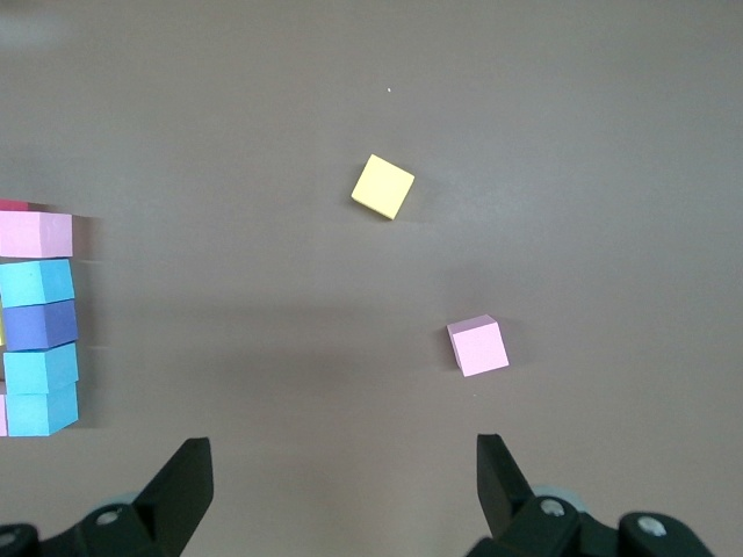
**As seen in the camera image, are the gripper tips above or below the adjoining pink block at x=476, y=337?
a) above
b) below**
b

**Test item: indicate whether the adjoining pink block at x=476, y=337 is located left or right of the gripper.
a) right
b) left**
a

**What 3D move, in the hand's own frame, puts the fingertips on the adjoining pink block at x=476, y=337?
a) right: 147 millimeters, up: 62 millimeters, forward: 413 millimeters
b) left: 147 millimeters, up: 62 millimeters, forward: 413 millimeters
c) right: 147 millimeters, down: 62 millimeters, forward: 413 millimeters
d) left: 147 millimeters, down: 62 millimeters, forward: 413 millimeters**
c

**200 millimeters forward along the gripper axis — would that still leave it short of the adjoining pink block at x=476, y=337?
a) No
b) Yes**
b

